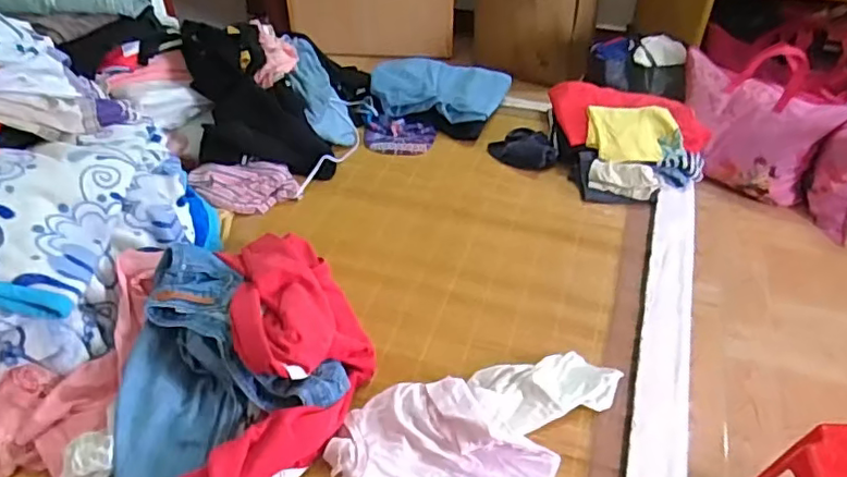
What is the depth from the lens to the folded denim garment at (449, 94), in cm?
148.8
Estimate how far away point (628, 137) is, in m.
1.28
